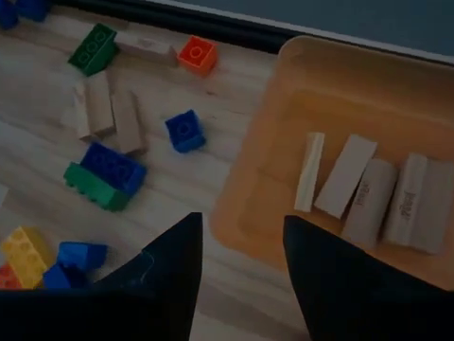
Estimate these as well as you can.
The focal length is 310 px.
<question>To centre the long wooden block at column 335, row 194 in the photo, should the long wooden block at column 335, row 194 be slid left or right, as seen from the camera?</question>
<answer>left</answer>
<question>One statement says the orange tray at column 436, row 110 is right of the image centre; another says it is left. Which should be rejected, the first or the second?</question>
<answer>the second</answer>
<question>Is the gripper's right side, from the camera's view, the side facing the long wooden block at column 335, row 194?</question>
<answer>yes</answer>
